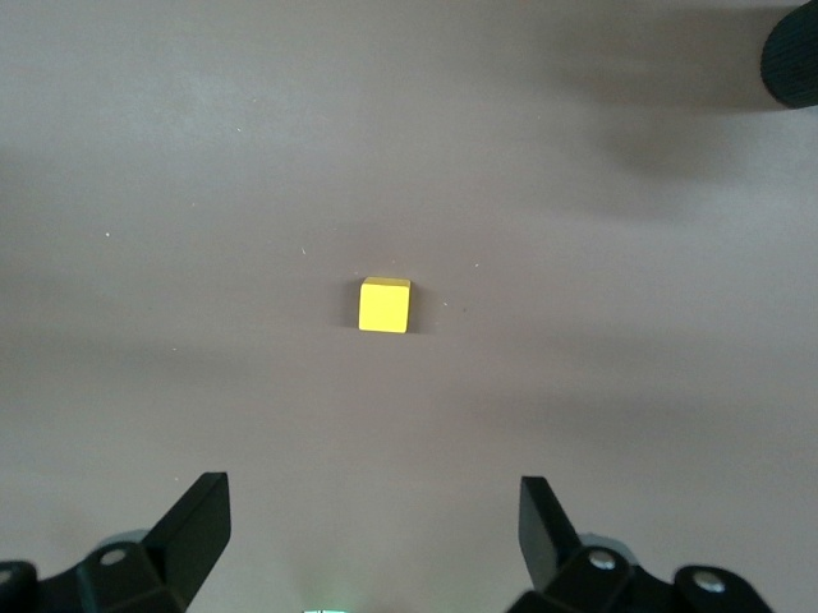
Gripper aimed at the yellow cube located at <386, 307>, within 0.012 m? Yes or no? No
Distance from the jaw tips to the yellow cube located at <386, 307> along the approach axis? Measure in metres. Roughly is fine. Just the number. 0.35
